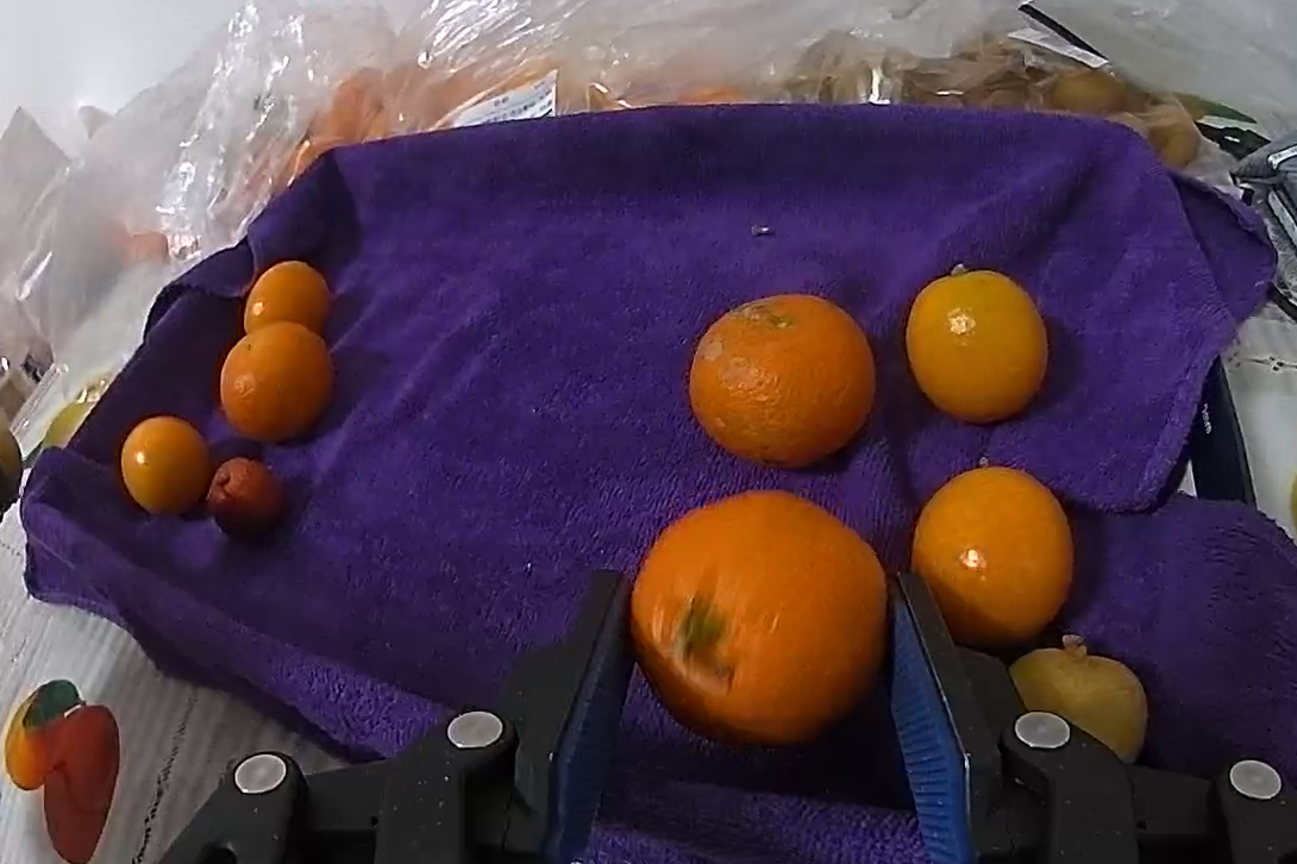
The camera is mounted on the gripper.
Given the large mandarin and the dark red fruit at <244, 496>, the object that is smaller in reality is the dark red fruit.
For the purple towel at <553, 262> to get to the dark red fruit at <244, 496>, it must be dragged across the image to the left.
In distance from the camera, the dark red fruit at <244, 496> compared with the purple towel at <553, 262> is closer.
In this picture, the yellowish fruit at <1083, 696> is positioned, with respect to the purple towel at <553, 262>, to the right.
